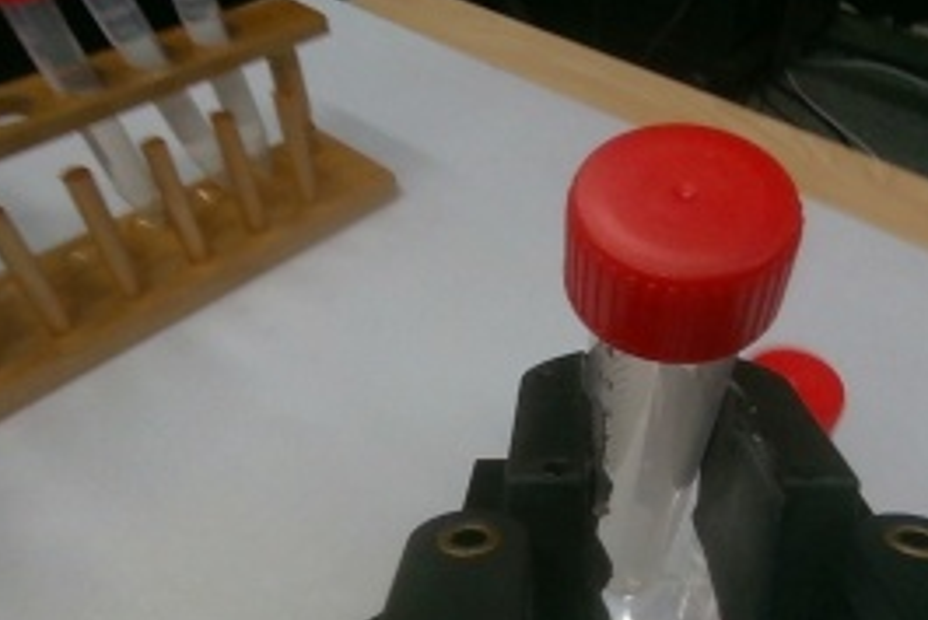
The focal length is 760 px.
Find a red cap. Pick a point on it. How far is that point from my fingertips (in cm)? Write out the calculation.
Where the fingertips would meet: at (633, 425), depth ≈ 11.2 cm
Red cap: at (684, 201), depth ≈ 5.5 cm
Ahead = object depth - fingertip depth = 5.5 - 11.2 = -5.7 cm
Right of the fingertips ≈ -0.1 cm
Down from the fingertips ≈ -1.9 cm
Total distance = sqrt(ahead^2 + right^2 + down^2) = sqrt((-5.7)^2 + (-0.1)^2 + (-1.9)^2) = 6.0 cm
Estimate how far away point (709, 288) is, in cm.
5.2
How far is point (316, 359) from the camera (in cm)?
31.8
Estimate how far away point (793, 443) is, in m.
0.076
